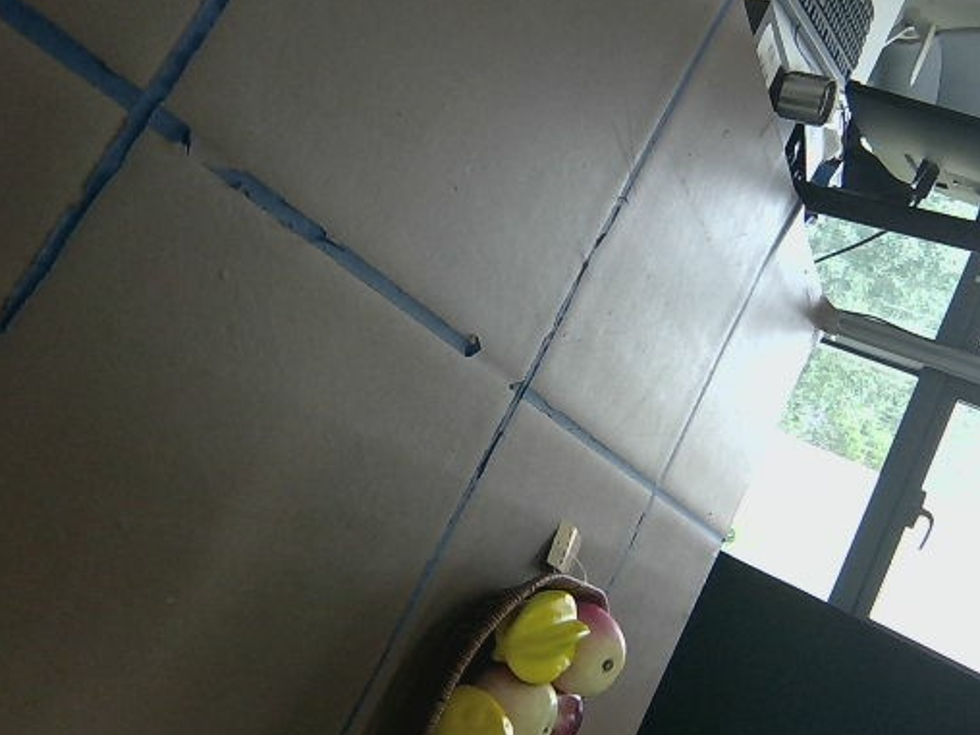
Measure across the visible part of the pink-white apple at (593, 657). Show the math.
Real size ≈ 7.1 cm
Edge pixels: (582, 694), (607, 615)
Size in the image = √((607 − 582)² + (694 − 615)²) = 83 px
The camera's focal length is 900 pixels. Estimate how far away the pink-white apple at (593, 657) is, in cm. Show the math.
Distance from the camera = focal length × real size ÷ size in the image = 900 × 7.1 ÷ 83 = 77.0 cm
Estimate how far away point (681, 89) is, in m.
0.754
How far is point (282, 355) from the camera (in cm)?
46.5
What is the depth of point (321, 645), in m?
0.577
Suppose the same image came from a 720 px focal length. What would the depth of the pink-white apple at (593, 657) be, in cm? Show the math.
Distance from the camera = focal length × real size ÷ size in the image = 720 × 7.1 ÷ 83 = 61.6 cm
